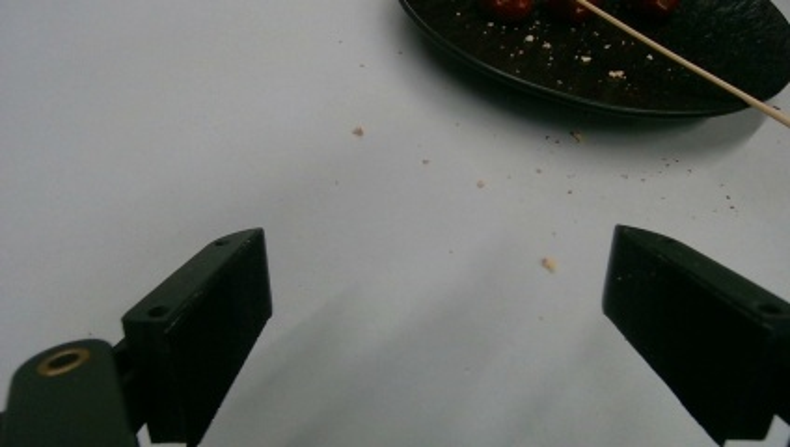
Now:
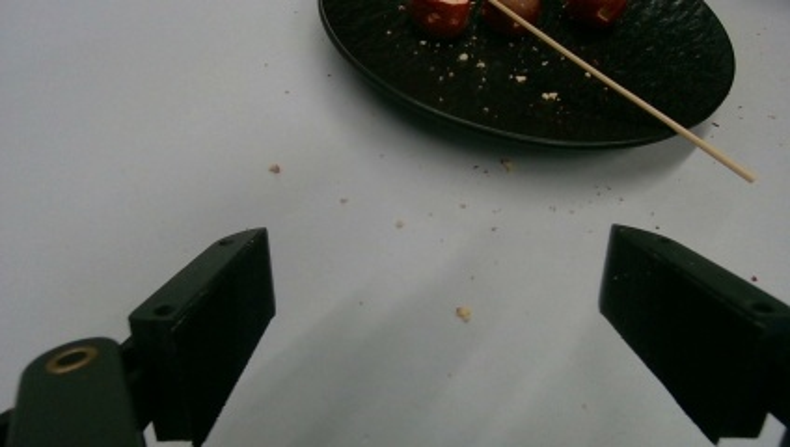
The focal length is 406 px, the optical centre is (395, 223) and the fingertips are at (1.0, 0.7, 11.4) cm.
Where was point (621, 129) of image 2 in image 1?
[692, 102]
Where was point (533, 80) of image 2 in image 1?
[598, 61]
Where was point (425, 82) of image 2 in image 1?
[497, 57]
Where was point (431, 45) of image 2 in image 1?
[497, 27]
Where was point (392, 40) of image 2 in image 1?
[461, 20]
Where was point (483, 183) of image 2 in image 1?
[556, 152]
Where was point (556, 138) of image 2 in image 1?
[632, 106]
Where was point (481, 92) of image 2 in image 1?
[551, 68]
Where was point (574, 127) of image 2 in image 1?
[645, 99]
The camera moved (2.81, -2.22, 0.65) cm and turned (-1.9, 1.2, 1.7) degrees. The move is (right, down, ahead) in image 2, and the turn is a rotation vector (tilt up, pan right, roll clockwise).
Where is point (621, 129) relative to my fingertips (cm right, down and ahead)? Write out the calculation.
In image 1: (692, 102)
Lens distortion: small
Corrected for the turn = (692, 102) rotated by (1.9, -1.2, -1.7) degrees = (678, 80)
Disparity in x = 678 - 621 = 57 px
Pixels from centre = 678 - 395 = 283 px
Depth = (focal length * move right - pixels from centre * move ahead) / disparity = (406 * 2.81 - 283 * 0.65) / 57 = (1140.86 - 183.95) / 57 = 956.91 / 57 = 16.8 cm
Right of the camera = (x - centre x) * depth / focal length = (621 - 395) * 16.8 / 406 = 9.4 cm
Down from the camera = (y - centre y) * depth / focal length = (129 - 223) * 16.8 / 406 = -3.9 cm
Offset = (right, down, depth) - fingertips = (9.4, -3.9, 16.8) - (1.0, 0.7, 11.4) = (8.4, -4.6, 5.4) cm
Between the fingers? no
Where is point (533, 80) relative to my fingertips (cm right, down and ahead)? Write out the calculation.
In image 1: (598, 61)
Lens distortion: small
Corrected for the turn = (598, 61) rotated by (1.9, -1.2, -1.7) degrees = (585, 41)
Disparity in x = 585 - 533 = 52 px
Pixels from centre = 585 - 395 = 190 px
Depth = (focal length * move right - pixels from centre * move ahead) / disparity = (406 * 2.81 - 190 * 0.65) / 52 = (1140.86 - 123.5) / 52 = 1017.36 / 52 = 19.6 cm
Right of the camera = (x - centre x) * depth / focal length = (533 - 395) * 19.6 / 406 = 6.7 cm
Down from the camera = (y - centre y) * depth / focal length = (80 - 223) * 19.6 / 406 = -6.9 cm
Offset = (right, down, depth) - fingertips = (6.7, -6.9, 19.6) - (1.0, 0.7, 11.4) = (5.7, -7.6, 8.2) cm
Between the fingers? no
